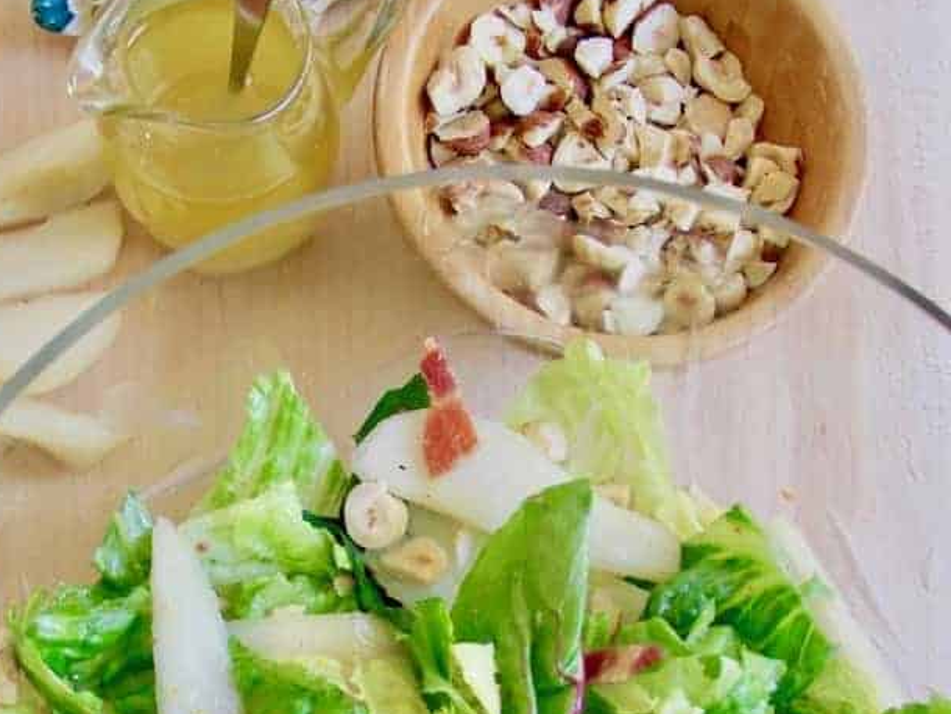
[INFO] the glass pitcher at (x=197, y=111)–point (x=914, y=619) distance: 0.252 m
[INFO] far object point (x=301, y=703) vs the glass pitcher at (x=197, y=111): the glass pitcher at (x=197, y=111)
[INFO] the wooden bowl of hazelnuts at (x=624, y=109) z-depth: 0.791 m
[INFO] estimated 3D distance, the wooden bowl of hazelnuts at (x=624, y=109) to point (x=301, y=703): 0.242 m
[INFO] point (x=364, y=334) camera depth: 0.763 m
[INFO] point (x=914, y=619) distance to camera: 0.725 m
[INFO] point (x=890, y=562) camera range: 0.728 m
